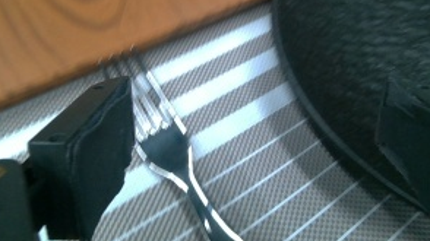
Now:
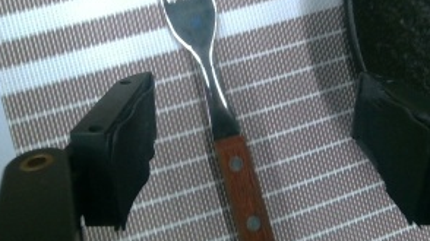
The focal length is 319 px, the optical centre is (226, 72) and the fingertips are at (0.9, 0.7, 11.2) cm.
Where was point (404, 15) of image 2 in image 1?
[349, 88]
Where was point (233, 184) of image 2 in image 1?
out of view
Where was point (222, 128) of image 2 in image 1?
out of view
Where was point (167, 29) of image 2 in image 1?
[144, 166]
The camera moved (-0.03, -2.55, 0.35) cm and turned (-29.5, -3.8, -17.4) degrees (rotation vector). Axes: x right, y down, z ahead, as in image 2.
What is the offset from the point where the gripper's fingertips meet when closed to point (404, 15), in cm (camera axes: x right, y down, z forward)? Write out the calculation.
In image 1: (349, 88)
Lens distortion: small
Corrected for the turn = (349, 88) rotated by (29.5, 3.8, 17.4) degrees = (401, -40)
Disparity in y = -40 - 15 = -55 px
Pixels from centre = -40 - 72 = -112 px
Depth = (focal length · move down - pixels from centre · move ahead) / disparity = (319 · (-2.55) - (-112) · 0.35) / (-55) = (-813.45 - (-39.2)) / (-55) = -774.25 / (-55) = 14.1 cm
Right of the camera = (x - centre x) · depth / focal length = (404 - 226) · 14.1 / 319 = 7.9 cm
Down from the camera = (y - centre y) · depth / focal length = (15 - 72) · 14.1 / 319 = -2.5 cm
Offset = (right, down, depth) - fingertips = (7.9, -2.5, 14.1) - (0.9, 0.7, 11.2) = (7.0, -3.2, 2.9) cm
Between the fingers? no
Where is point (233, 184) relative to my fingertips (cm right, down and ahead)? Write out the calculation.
In image 1: out of view, so can't triangulate
Depth ≈ 13.5 cm
Right of the camera = (x - centre x) · depth / focal length = (233 - 226) · 13.5 / 319 = 0.3 cm
Down from the camera = (y - centre y) · depth / focal length = (184 - 72) · 13.5 / 319 = 4.7 cm
Offset = (right, down, depth) - fingertips = (0.3, 4.7, 13.5) - (0.9, 0.7, 11.2) = (-0.6, 4.0, 2.3) cm
Between the fingers? no
